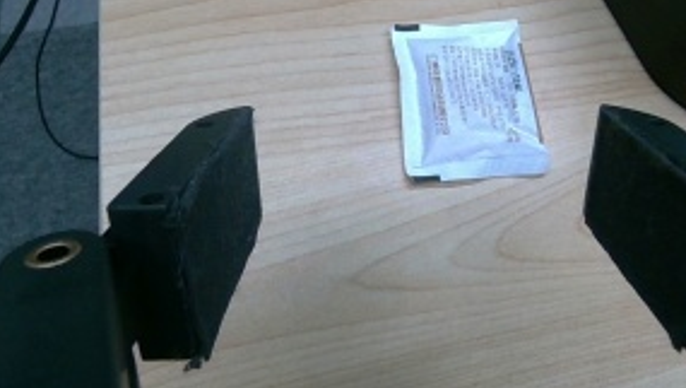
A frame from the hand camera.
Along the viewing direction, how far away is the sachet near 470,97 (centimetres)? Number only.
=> 18.3
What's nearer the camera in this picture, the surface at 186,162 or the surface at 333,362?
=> surface at 186,162
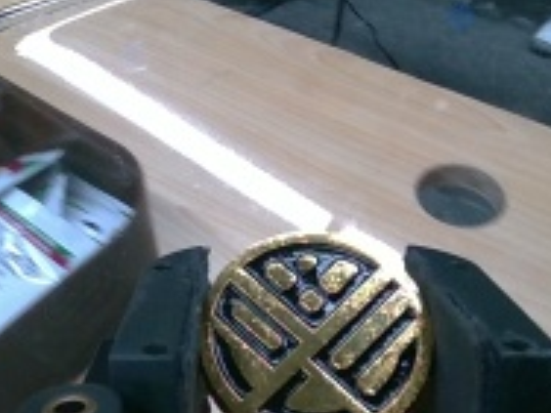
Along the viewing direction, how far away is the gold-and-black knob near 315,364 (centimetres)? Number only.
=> 8.6
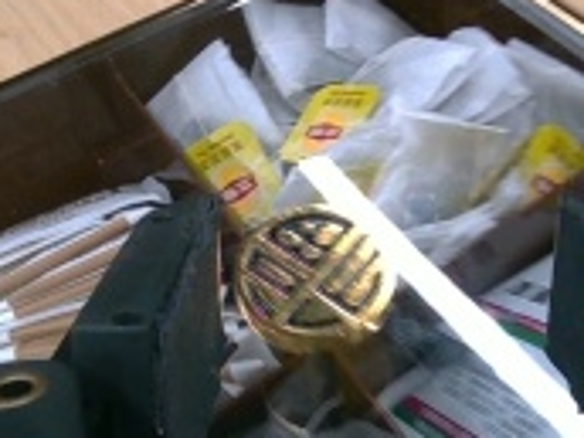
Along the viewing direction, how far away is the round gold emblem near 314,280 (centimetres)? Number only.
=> 15.0
